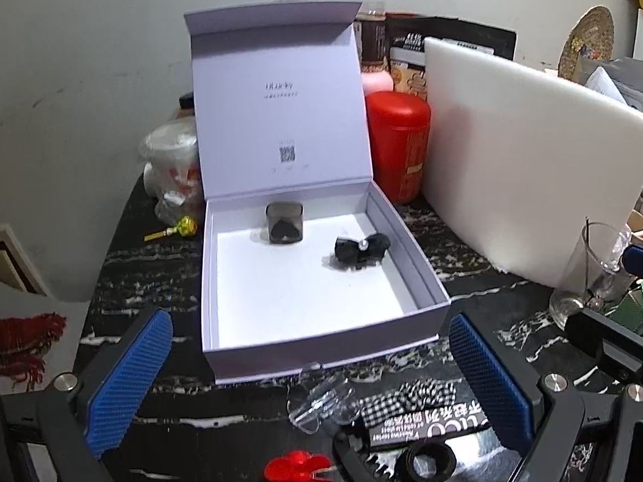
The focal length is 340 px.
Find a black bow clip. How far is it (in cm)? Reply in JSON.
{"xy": [360, 251], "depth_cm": 38.8}
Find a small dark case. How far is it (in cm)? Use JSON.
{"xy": [284, 223], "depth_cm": 42.0}
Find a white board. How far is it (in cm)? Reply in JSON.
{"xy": [532, 169], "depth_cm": 31.7}
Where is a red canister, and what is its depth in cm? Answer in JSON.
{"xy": [398, 147], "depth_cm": 44.4}
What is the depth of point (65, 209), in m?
0.646
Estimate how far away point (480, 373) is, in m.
0.083
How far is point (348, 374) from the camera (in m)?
0.294
